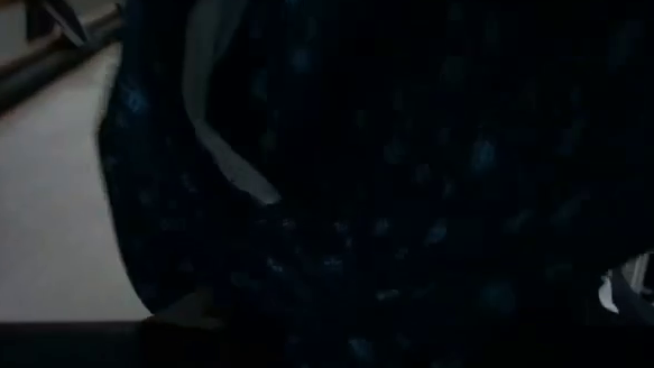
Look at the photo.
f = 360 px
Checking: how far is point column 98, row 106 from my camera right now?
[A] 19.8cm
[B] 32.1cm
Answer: B
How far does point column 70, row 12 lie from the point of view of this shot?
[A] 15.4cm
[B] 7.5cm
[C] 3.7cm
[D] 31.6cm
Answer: D
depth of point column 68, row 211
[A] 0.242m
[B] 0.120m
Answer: A
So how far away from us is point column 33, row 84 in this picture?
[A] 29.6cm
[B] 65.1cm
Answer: A
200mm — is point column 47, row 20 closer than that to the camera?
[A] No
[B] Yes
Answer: A
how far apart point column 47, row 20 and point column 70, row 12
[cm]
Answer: 2.3cm.
